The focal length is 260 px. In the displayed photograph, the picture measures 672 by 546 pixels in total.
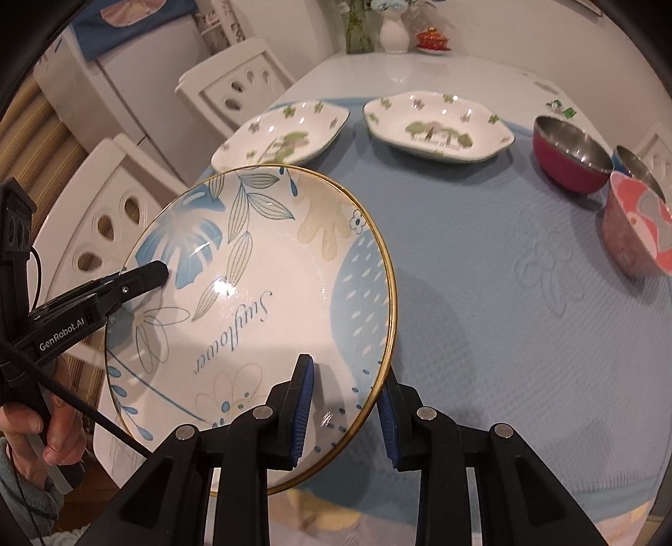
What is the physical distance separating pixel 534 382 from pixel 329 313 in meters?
0.161

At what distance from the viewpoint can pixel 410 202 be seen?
230 millimetres

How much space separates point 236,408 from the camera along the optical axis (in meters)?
0.130

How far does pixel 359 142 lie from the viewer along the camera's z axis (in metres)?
0.284

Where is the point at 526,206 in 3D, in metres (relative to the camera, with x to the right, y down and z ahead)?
(0.196, -0.095, 0.204)

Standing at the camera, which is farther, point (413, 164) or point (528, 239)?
point (413, 164)

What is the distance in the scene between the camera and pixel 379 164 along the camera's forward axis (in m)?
0.259

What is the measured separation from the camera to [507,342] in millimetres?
162

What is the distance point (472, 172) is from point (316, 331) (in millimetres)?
244

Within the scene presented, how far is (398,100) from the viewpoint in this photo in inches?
11.19

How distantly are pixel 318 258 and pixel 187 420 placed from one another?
132 mm

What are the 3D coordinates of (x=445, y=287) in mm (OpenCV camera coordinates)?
(84, -9, 190)

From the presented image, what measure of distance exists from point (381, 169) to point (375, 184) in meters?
0.026

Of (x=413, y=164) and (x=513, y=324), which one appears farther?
(x=413, y=164)

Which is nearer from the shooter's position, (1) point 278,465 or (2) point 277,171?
(1) point 278,465

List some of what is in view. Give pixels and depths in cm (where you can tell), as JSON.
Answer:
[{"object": "pink bowl", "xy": [637, 232]}, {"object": "red bowl", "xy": [571, 154]}, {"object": "small red pot", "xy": [433, 40]}, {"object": "blue mat", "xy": [504, 294], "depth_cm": 17.7}, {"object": "blue-sided steel bowl", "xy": [639, 165]}]

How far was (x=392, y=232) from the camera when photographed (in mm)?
219

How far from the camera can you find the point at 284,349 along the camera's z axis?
0.134m
